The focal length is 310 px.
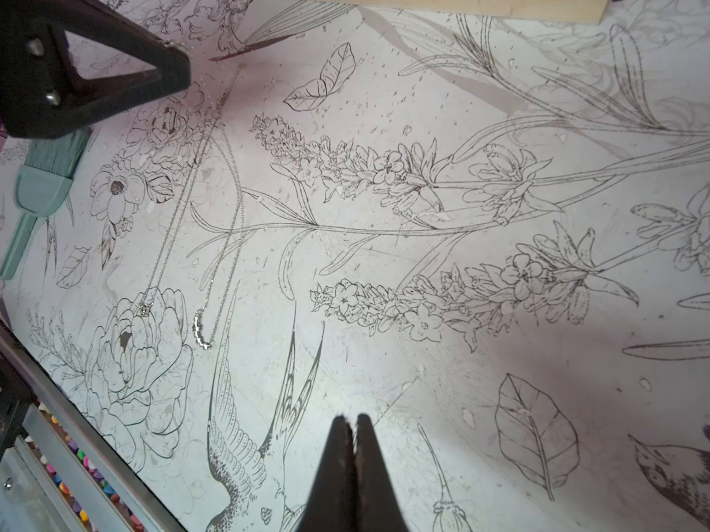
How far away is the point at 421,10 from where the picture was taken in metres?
0.218

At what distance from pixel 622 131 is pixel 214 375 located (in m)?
0.285

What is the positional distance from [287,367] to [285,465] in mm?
54

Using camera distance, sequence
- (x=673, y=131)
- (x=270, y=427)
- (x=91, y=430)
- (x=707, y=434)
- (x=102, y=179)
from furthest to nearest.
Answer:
(x=102, y=179) > (x=91, y=430) > (x=270, y=427) > (x=673, y=131) > (x=707, y=434)

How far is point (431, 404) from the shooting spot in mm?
170

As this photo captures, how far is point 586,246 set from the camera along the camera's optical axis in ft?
0.514

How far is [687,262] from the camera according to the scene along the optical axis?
0.141 metres

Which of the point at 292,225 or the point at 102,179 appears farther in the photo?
the point at 102,179

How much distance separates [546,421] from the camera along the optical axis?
0.150 metres

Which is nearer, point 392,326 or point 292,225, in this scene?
point 392,326

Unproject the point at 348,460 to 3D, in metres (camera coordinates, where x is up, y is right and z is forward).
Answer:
(-0.044, -0.002, 0.077)

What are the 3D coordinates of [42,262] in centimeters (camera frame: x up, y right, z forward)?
(0.4, -35.9, 34.8)

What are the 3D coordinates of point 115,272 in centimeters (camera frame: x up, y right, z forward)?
(-0.6, -23.1, 29.4)

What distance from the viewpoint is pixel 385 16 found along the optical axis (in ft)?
0.752

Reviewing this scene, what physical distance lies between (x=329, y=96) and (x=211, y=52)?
15.9cm

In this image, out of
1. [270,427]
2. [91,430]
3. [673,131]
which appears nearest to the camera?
[673,131]

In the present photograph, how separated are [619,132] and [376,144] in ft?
0.435

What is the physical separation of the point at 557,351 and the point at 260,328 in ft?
0.585

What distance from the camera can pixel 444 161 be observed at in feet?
0.630

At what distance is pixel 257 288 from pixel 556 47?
9.30 inches

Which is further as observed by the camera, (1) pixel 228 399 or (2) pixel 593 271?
(1) pixel 228 399

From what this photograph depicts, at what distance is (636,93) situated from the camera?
16.0 cm

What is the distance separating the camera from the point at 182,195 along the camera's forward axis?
27.8 cm
